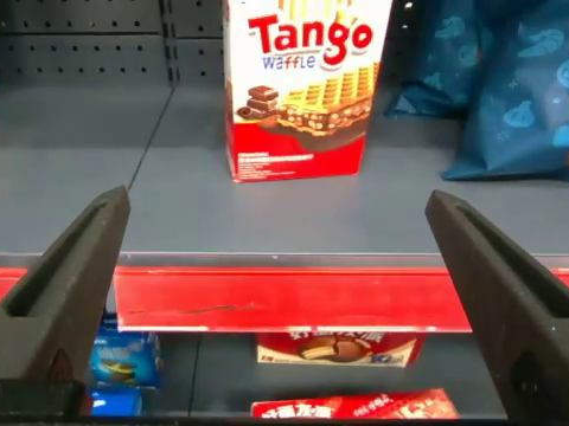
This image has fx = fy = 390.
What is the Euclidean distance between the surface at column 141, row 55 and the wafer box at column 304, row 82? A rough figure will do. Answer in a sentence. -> That's roughly 27 cm.
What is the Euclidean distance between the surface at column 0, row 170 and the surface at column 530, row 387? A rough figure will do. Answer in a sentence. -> That's roughly 39 cm.
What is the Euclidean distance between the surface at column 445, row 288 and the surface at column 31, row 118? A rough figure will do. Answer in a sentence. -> That's roughly 42 cm.
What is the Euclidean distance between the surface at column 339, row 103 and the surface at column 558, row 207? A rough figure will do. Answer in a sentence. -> That's roughly 19 cm.
